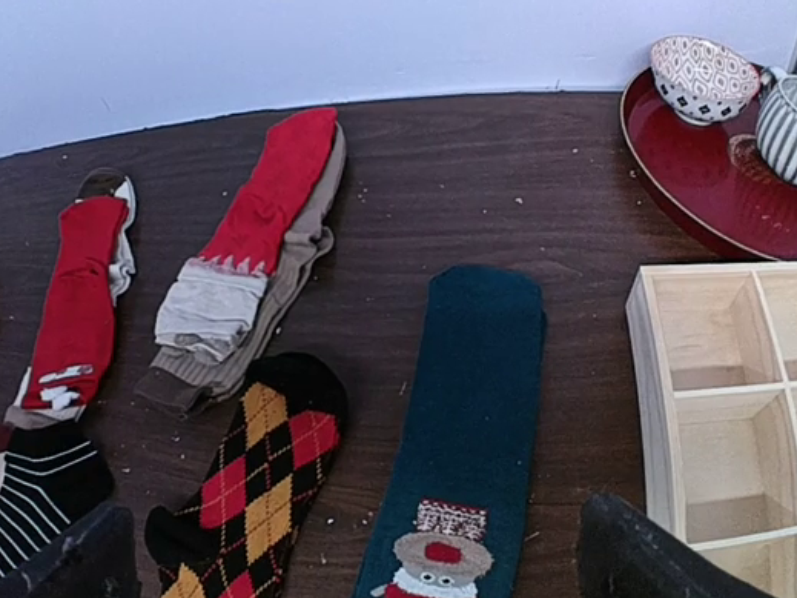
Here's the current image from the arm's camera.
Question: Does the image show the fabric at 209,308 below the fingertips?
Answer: no

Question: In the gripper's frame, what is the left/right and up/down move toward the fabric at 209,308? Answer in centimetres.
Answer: 11 cm left / 10 cm down

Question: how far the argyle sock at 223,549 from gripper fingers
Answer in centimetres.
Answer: ~24 cm

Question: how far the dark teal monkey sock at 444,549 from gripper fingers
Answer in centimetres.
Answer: ~21 cm

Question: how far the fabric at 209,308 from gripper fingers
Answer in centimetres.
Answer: ~32 cm

